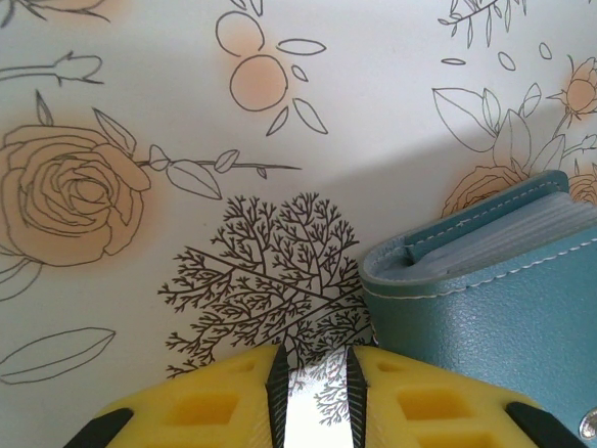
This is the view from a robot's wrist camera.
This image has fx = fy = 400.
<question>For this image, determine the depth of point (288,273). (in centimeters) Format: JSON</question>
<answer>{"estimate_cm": 9.3}</answer>
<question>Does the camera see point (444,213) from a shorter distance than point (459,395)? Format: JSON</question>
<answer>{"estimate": false}</answer>
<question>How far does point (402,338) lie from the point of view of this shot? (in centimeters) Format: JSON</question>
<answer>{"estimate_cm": 8.1}</answer>
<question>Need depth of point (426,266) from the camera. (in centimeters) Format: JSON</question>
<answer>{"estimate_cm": 9.2}</answer>
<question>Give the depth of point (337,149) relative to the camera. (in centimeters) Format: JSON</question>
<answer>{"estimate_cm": 9.2}</answer>
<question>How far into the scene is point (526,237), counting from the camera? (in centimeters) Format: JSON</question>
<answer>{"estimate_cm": 9.0}</answer>
